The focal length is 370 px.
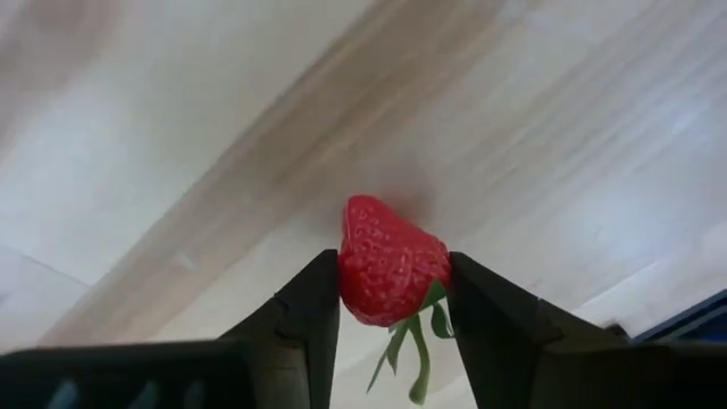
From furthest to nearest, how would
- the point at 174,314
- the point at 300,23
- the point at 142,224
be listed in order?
1. the point at 174,314
2. the point at 142,224
3. the point at 300,23

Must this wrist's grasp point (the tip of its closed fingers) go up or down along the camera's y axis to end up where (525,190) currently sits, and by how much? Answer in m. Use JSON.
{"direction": "up", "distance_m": 0.025}

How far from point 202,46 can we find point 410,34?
0.048 m

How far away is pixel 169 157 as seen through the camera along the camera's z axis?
0.313 feet

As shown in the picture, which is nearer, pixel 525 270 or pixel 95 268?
pixel 95 268

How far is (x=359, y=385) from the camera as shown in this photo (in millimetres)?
162

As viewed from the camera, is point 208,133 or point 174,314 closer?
point 208,133

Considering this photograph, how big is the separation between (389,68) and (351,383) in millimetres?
132

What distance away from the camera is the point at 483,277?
3.39 inches

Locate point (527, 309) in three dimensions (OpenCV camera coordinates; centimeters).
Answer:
(3.0, 1.9, 6.9)

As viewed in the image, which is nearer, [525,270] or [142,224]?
[142,224]

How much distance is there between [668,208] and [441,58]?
10.3 cm

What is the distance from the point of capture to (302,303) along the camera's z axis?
0.237ft

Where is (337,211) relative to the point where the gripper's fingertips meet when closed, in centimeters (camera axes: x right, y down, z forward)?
(-1.9, -1.8, 0.2)

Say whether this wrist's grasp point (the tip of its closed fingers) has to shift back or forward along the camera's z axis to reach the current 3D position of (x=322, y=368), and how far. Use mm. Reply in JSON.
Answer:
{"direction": "back", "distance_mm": 37}

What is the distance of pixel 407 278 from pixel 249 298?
2.43 inches

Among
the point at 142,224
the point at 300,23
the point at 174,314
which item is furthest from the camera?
the point at 174,314

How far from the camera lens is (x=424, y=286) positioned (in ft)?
0.306

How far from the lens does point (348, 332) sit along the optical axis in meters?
0.142

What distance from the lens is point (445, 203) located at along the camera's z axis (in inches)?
4.53

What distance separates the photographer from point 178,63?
8.4 cm

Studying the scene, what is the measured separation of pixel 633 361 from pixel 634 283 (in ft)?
0.445

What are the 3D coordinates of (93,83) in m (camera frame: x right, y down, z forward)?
(-0.063, -0.029, 0.084)

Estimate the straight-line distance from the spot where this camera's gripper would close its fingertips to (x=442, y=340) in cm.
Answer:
6.0

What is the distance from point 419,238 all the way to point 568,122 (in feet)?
0.181

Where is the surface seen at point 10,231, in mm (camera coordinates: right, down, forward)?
(-98, 6, 101)

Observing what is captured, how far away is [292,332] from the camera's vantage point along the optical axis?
0.061m
